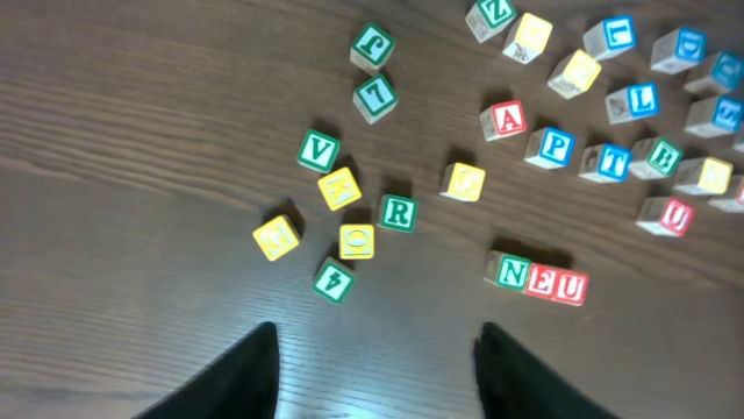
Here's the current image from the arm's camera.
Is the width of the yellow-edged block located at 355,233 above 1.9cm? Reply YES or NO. YES
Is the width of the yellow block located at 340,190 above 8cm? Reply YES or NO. NO
